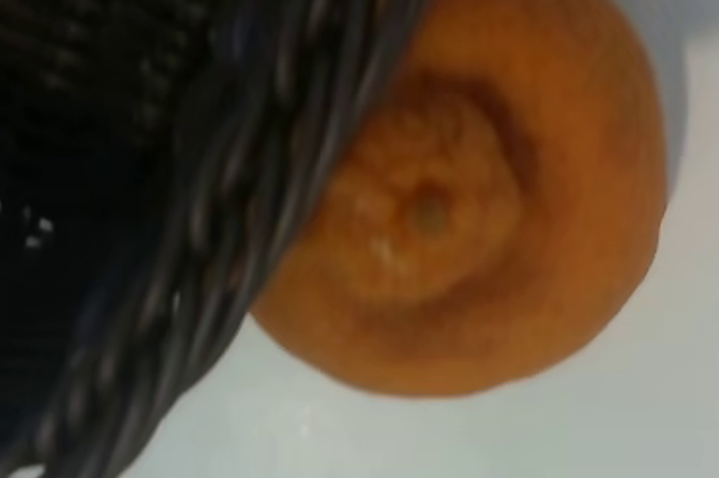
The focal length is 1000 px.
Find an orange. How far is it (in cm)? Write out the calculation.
Pixel: (477, 176)
Opposite edges: (391, 392), (615, 8)
Apparent size = √((615 - 391)² + (392 - 8)²) = 445 px
Physical size ≈ 9.0 cm
Distance from the camera = focal length × physical size / apparent size = 1000 × 9.0 / 445 = 20.2 cm
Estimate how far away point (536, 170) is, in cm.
19.2
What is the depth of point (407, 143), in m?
0.183
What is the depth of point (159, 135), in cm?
23.8
